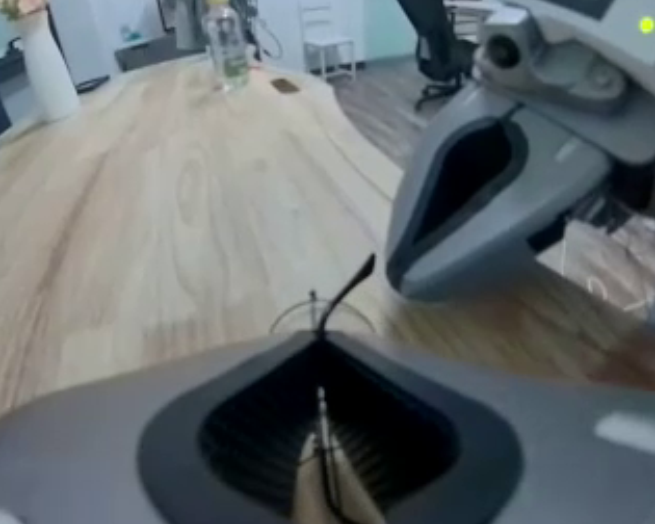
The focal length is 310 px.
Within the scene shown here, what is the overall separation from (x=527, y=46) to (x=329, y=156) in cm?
21.5

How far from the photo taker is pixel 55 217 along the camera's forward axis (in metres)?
0.250

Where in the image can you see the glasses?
[346, 283]

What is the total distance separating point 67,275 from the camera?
197 millimetres

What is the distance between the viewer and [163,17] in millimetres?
1874

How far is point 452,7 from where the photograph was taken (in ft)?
6.384

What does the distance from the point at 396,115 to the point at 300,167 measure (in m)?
2.229

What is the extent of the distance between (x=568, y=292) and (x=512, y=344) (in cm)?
5.5

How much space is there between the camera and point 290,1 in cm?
237.4

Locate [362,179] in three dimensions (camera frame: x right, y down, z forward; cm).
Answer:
(3.1, -7.0, 26.2)

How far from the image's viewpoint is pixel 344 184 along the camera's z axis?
25.9 centimetres

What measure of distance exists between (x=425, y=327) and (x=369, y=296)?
0.115ft

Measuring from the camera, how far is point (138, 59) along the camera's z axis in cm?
182.6

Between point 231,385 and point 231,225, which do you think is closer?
point 231,385

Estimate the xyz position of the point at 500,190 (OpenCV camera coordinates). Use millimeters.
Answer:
(70, -26, 116)

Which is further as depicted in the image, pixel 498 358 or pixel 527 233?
pixel 498 358

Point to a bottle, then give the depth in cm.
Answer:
(227, 40), 44.1 cm

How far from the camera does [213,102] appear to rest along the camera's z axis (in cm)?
45.4

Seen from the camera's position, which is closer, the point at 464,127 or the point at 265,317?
the point at 464,127
